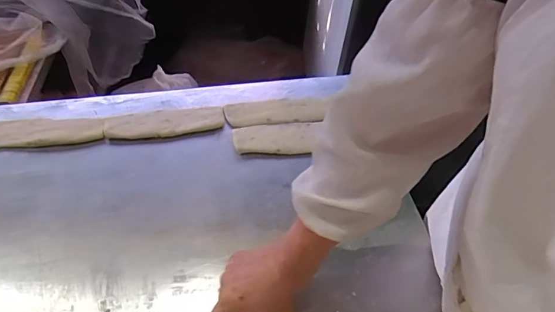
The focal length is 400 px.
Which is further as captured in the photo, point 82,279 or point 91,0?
point 91,0

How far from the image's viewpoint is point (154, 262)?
53.4cm

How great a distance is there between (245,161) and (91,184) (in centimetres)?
24.9

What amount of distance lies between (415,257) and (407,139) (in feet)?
0.889

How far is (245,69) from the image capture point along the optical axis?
59.79 inches

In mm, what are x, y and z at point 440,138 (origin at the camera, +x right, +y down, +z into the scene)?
(142, -15, 369)

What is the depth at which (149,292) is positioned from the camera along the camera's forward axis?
505 millimetres

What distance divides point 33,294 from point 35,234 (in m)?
0.092

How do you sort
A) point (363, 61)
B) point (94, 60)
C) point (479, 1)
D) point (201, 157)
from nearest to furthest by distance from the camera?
1. point (479, 1)
2. point (363, 61)
3. point (201, 157)
4. point (94, 60)

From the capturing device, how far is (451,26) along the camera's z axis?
0.922 ft

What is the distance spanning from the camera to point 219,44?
1.412 metres

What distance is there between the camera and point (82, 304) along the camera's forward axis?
49.0cm

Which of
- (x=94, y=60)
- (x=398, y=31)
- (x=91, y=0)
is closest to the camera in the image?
(x=398, y=31)

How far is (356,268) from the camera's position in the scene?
55.3 cm

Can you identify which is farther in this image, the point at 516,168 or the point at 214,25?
the point at 214,25

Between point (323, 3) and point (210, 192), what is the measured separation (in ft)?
2.408

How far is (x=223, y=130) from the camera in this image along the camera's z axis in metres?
0.690

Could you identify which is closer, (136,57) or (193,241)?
(193,241)

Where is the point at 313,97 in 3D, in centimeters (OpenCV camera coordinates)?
(6.6, -11.0, 76.4)

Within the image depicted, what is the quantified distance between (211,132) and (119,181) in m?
0.175

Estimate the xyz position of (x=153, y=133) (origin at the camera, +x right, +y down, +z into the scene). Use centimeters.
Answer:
(-21.6, -3.8, 67.5)

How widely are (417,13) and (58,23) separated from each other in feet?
2.807

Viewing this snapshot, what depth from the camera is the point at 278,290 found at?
1.433 ft
